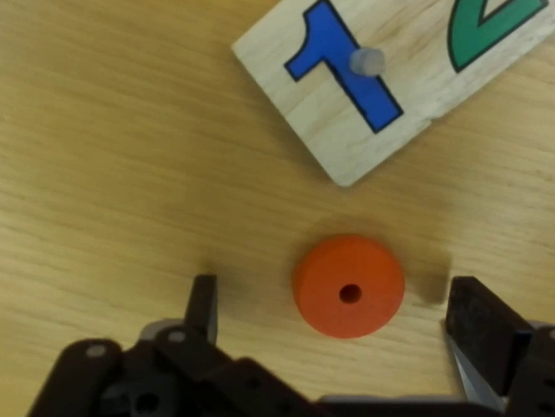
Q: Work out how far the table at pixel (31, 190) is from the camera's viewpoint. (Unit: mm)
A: around 150 millimetres
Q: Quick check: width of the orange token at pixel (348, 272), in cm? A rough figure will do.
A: around 4 centimetres
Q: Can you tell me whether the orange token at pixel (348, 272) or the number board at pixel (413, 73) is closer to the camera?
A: the number board
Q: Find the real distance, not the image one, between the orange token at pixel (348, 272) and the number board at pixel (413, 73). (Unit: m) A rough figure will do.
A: around 0.06 metres
